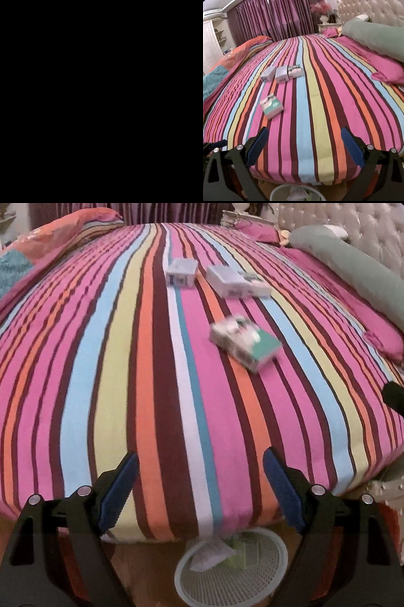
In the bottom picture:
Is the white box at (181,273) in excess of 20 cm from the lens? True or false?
true
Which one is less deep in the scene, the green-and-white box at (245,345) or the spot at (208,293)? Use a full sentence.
In this photo, of the green-and-white box at (245,345) and the spot at (208,293), the one closer to the camera is the green-and-white box at (245,345).
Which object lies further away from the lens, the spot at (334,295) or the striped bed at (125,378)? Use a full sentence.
Ranking the spot at (334,295) and the striped bed at (125,378) by depth, the farther comes out as the spot at (334,295).
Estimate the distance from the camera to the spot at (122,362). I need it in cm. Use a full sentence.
The distance between the lens and the spot at (122,362) is 18.8 cm.
